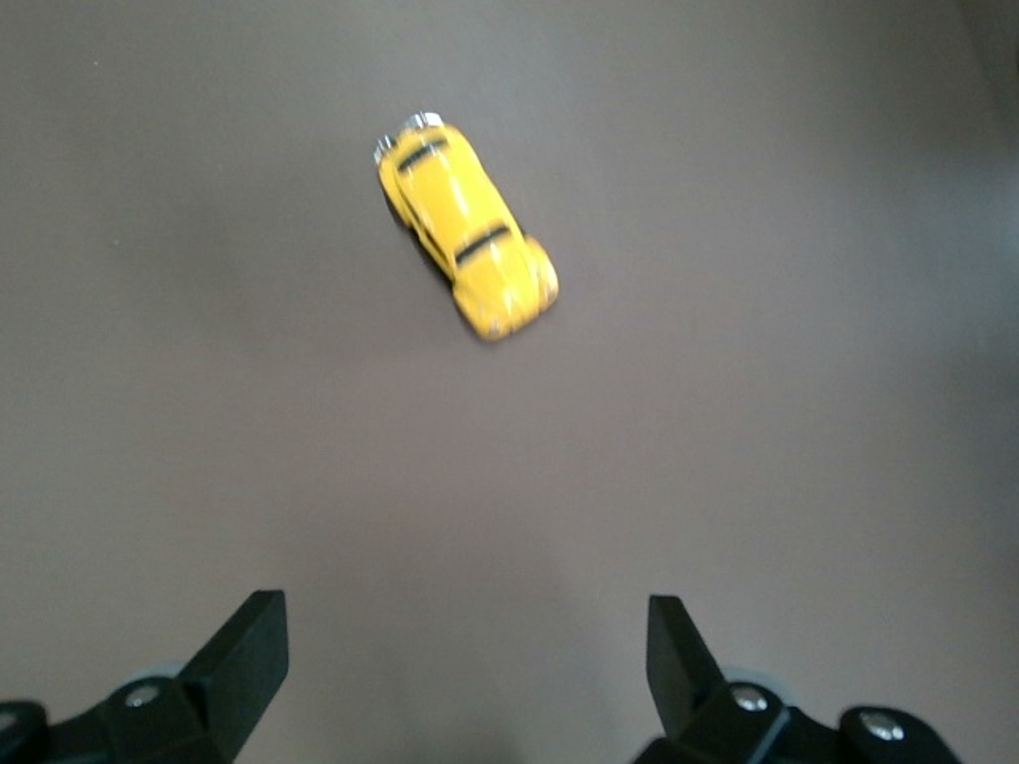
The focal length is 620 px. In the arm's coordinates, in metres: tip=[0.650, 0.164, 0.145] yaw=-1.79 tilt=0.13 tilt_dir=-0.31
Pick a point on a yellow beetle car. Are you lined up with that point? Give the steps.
Yellow beetle car: pixel (437, 187)
Where the gripper would land: (486, 506)
Error right in the image ≈ -0.019 m
Error up in the image ≈ 0.151 m
Image right, in the arm's axes = (cos(yaw), sin(yaw)) = (cos(-1.79), sin(-1.79)) = (-0.217, -0.976)
Image up, in the arm's axes = (-sin(yaw), cos(yaw)) = (0.976, -0.217)
Move = error right × image right + error up × image up = -0.019 × (-0.217, -0.976) + 0.151 × (0.976, -0.217) = (0.151, -0.014) m
New position = tip + move = (0.650, 0.164) + (0.151, -0.014) = (0.801, 0.150) m
Distance to move = √(0.151² + (-0.014)²) = 0.152 m
Lined up (within 0.02 m)? 0.152 ≥ 0.02, so no
